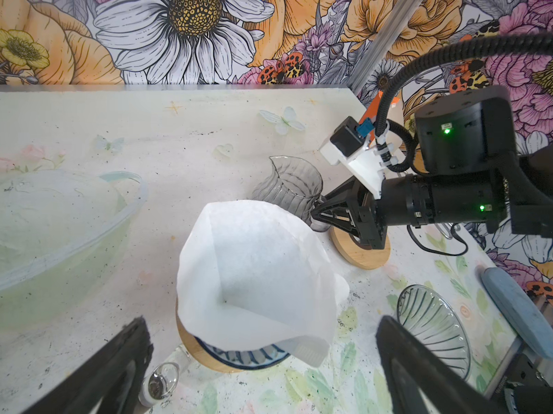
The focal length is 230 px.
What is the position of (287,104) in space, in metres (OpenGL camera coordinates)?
(0.026, 0.254, -0.607)

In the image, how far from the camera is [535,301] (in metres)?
0.587

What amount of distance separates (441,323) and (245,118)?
49.0cm

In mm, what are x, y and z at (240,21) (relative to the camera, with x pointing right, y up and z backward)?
(-77, 370, -479)

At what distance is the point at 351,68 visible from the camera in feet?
2.543

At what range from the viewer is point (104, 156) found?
0.355 meters

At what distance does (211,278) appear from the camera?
184mm

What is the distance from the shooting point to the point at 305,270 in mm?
180

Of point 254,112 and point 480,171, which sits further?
point 254,112

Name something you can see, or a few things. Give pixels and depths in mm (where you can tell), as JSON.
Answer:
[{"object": "clear bowl", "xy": [433, 331]}, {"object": "white paper coffee filter", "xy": [256, 273], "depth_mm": 204}, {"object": "grey glass pitcher", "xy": [287, 186]}, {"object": "small glass jar", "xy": [159, 383]}, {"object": "blue-striped dripper", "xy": [242, 358], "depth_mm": 145}]

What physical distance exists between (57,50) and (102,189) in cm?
25.8

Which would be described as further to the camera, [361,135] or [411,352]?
[361,135]

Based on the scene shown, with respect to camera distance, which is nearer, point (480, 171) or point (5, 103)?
point (480, 171)

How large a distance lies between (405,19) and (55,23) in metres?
0.813

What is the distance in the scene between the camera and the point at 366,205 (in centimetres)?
27.8

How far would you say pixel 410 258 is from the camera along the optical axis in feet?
1.607

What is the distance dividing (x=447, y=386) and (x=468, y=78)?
2.501 ft

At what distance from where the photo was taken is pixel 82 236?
0.959ft
